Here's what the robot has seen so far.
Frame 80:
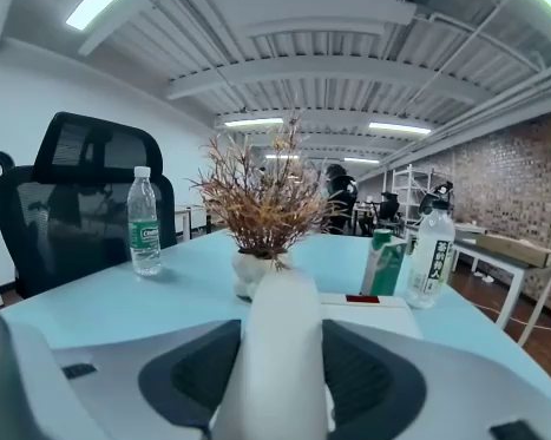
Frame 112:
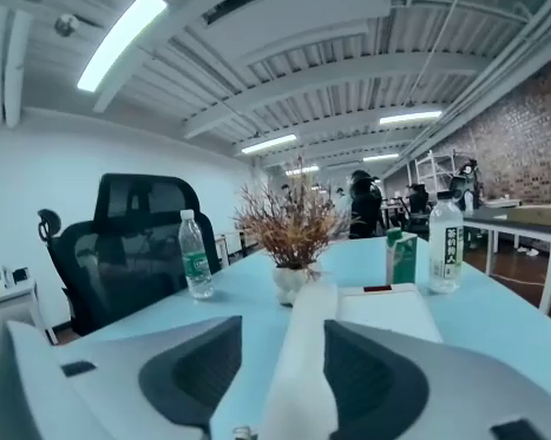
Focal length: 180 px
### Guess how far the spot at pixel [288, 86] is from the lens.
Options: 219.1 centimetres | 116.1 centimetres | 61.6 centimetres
219.1 centimetres

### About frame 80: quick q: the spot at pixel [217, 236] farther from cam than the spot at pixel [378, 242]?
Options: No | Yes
Yes

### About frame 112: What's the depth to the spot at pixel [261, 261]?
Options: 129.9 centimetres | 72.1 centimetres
72.1 centimetres

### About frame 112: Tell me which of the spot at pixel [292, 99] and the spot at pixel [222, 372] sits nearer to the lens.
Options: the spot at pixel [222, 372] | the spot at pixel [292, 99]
the spot at pixel [222, 372]

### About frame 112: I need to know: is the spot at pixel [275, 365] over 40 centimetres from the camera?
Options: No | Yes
No

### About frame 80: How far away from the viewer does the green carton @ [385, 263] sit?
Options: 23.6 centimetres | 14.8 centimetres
23.6 centimetres

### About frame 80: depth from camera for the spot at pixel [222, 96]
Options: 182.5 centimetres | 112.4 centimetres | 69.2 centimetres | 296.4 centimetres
296.4 centimetres

